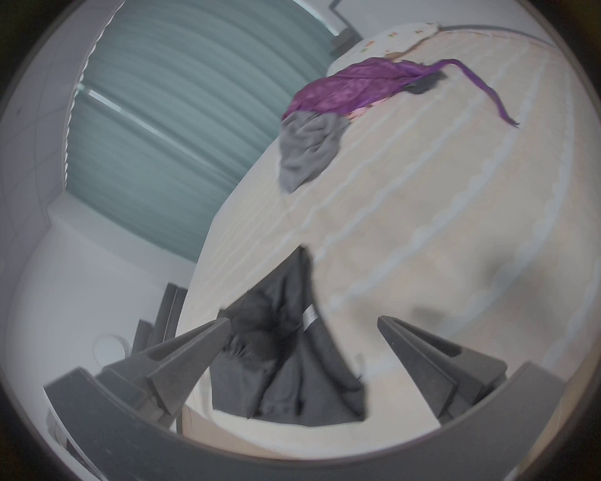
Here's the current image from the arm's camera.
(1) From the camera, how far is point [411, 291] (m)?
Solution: 0.12
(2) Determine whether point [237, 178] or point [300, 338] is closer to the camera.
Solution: point [300, 338]
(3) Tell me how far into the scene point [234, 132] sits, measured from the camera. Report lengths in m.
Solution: 1.25
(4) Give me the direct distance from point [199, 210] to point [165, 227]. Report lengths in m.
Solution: 0.64
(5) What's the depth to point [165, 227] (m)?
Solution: 1.79
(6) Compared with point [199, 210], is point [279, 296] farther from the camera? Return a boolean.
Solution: False
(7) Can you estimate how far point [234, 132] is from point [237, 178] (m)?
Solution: 0.46
